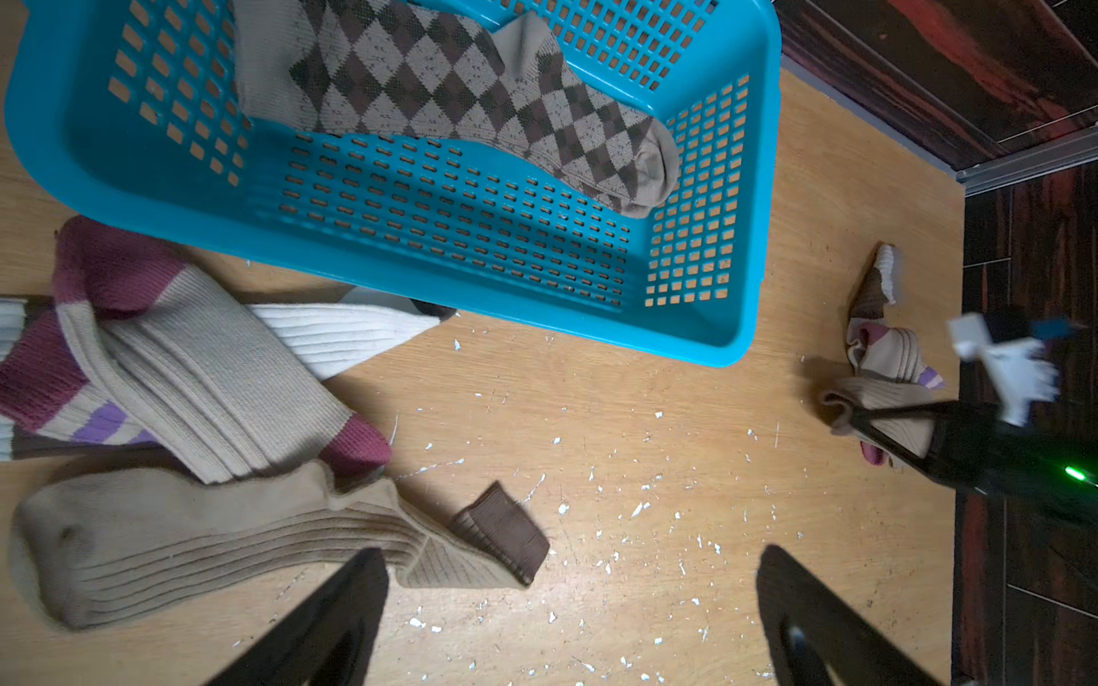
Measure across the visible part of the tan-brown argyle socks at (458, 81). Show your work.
Physical span ≈ 30.2 cm
Opposite edges: (237, 25), (672, 137)
Apparent span = √((672 − 237)² + (137 − 25)²) = 449 px
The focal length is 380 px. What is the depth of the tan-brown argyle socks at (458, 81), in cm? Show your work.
Distance from the camera = focal length × physical span ÷ apparent span = 380 × 30.2 ÷ 449 = 25.6 cm
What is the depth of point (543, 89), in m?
0.30
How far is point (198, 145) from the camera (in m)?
0.19
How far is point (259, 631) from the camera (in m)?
0.23
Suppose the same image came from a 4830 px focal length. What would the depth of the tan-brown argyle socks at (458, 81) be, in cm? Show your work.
Distance from the camera = focal length × physical span ÷ apparent span = 4830 × 30.2 ÷ 449 = 324.9 cm
